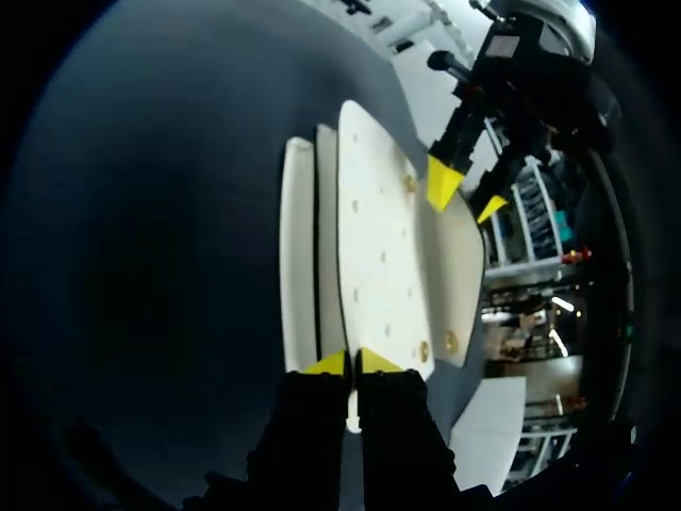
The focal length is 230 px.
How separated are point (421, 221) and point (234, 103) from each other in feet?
0.623

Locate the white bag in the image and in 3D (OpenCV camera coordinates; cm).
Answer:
(298, 256), at (-3.4, -0.5, 14.2)

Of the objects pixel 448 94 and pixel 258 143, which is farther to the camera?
pixel 448 94

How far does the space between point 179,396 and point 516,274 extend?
2577 millimetres

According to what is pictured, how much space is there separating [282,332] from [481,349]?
0.615 m

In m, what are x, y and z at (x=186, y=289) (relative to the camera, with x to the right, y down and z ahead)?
(-0.085, 0.013, 0.093)

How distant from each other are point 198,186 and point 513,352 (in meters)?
4.497

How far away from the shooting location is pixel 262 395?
0.366ft

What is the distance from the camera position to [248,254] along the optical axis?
4.87 inches

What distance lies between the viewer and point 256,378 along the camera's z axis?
0.112 metres

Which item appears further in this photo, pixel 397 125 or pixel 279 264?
pixel 397 125

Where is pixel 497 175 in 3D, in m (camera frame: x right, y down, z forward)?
(0.134, -0.082, 0.165)

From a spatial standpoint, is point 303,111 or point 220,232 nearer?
point 220,232

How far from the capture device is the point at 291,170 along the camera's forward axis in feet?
0.496

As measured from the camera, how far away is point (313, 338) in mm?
133

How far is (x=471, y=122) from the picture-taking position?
12.0 cm

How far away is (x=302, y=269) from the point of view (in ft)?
0.460

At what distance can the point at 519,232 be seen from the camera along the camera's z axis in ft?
7.389
